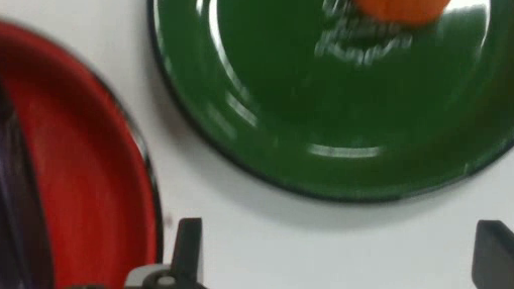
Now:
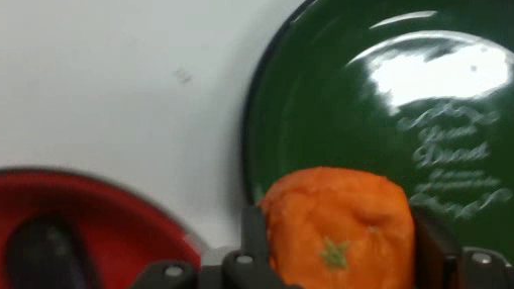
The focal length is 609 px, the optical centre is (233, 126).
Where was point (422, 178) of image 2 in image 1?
[334, 26]
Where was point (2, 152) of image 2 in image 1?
out of view
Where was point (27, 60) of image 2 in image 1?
out of view
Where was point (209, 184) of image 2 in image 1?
[129, 37]
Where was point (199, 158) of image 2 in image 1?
[119, 12]
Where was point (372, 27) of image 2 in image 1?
out of view
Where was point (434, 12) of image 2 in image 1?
out of view
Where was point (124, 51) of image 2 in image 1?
out of view
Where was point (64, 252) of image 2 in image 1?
out of view
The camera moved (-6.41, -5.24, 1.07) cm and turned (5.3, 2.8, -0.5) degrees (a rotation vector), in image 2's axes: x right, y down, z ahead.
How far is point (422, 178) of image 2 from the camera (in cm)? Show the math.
Match in image 1: (334, 26)
Lens distortion: small
With the camera's turn undone = (334, 26) rotated by (-5.3, -2.8, 0.5) degrees = (303, 84)
Parallax in x = 303 - 422 = -119 px
Pixels from centre = 303 - 233 = 70 px
Depth = (focal length · move right - pixels from centre · move ahead) / parallax = (609 · (-6.41) - 70 · 1.07) / (-119) = (-3903.69 - 74.9) / (-119) = -3978.59 / (-119) = 33.4 cm
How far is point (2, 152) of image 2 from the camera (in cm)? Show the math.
Match in image 1: out of view, so can't triangulate
Estimated depth ≈ 35.4 cm
